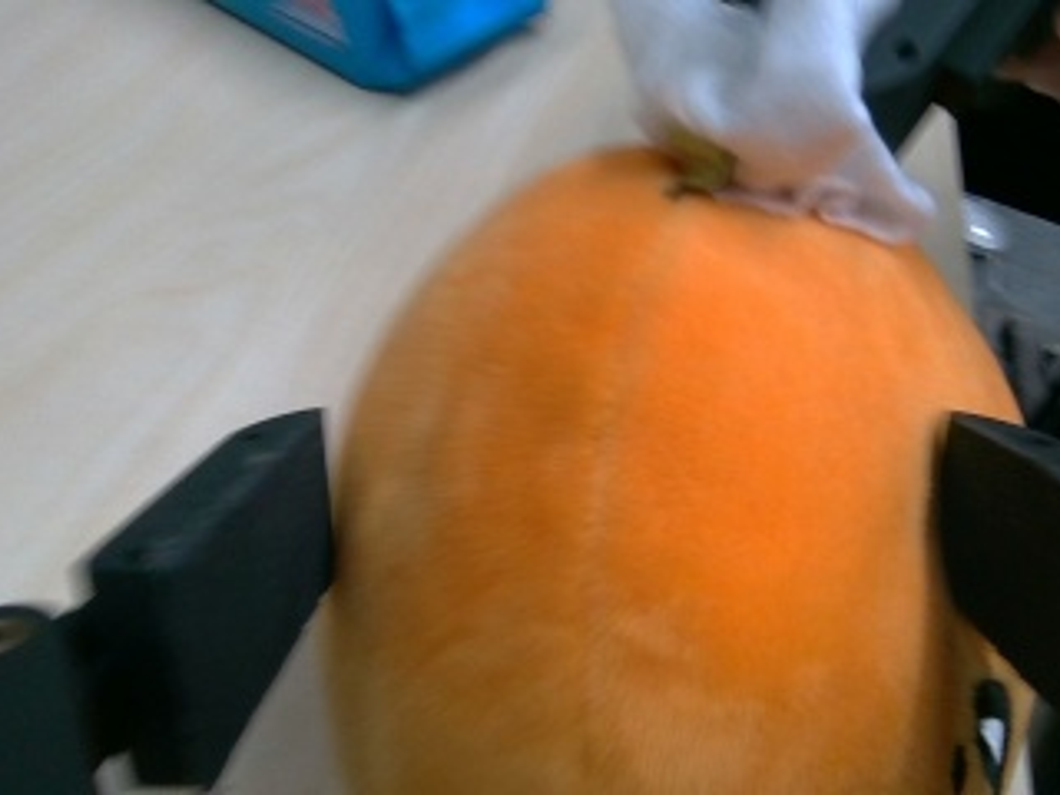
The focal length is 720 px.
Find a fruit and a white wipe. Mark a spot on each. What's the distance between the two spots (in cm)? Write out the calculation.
Fruit: pixel (660, 498), depth ~ 8.4 cm
White wipe: pixel (776, 91), depth ~ 9.4 cm
Difference in the image plane ~ 5.4 cm
Depth difference = 9.4 - 8.4 = 1.0 cm
Distance = sqrt(difference in the image plane**2 + depth difference**2) = sqrt(5.4**2 + 1.0**2) = 5.5 cm
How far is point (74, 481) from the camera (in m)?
0.163
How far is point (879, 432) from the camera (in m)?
0.087
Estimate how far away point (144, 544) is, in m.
0.061
